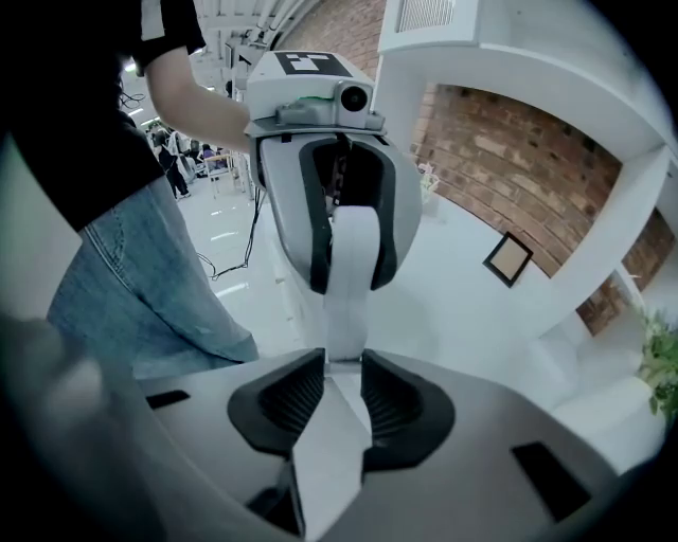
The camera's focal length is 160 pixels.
the spot at pixel (426, 172) camera range (cm) = 43.0
foreground pick, the spot at pixel (208, 266) vs the slim white tape measure @ (351, 249) = slim white tape measure @ (351, 249)
the flat tape @ (341, 339) camera range (cm) = 8.3
the spot at pixel (316, 219) depth (cm) = 7.9
sensor-to-spot at pixel (466, 301) distance (cm) = 28.4
camera-to-spot at pixel (352, 301) distance (cm) = 9.0
closest to lens, the spot at pixel (316, 212) or the spot at pixel (243, 231) = spot at pixel (316, 212)
